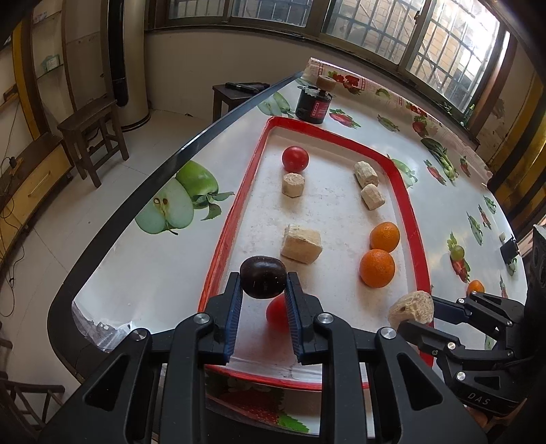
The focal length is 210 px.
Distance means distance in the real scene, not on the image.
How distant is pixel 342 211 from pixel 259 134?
5.99 inches

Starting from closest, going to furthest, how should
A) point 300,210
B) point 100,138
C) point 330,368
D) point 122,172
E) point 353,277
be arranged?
point 330,368, point 353,277, point 300,210, point 122,172, point 100,138

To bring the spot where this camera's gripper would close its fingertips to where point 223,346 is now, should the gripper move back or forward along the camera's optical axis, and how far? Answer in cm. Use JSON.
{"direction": "back", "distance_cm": 6.1}

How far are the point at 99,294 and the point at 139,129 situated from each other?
186.0 centimetres

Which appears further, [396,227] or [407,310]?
[396,227]

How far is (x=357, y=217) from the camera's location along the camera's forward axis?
22.8 cm

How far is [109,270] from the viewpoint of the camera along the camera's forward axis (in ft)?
0.424

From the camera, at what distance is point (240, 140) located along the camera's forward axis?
0.820 ft

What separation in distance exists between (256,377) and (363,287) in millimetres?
129

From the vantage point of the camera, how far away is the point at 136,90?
1.244 metres

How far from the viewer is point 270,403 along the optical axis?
0.107 metres

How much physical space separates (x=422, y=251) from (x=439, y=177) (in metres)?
0.351

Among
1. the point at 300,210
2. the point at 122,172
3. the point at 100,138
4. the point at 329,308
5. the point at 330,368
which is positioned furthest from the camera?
the point at 100,138

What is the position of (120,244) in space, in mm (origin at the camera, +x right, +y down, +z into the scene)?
(-115, 16, 142)

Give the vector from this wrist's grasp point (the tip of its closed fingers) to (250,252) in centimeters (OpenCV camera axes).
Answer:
(-1.0, -1.0, 4.8)

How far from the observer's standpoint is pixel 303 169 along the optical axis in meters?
0.256

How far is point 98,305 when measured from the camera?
0.360 feet

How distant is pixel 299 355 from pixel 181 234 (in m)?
0.142

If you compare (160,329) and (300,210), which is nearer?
(160,329)

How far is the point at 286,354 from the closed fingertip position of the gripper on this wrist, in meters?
0.065

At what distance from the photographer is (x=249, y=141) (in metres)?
0.258

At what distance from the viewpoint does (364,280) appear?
0.567ft

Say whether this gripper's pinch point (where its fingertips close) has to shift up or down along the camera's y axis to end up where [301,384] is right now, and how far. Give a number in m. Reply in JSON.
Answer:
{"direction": "down", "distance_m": 0.069}

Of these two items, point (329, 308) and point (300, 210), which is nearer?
point (329, 308)

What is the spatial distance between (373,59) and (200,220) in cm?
150.9

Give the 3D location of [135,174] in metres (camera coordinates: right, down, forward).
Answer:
(-0.846, -0.331, 1.193)

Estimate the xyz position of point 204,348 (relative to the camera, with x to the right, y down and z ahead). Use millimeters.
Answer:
(-22, 47, 68)
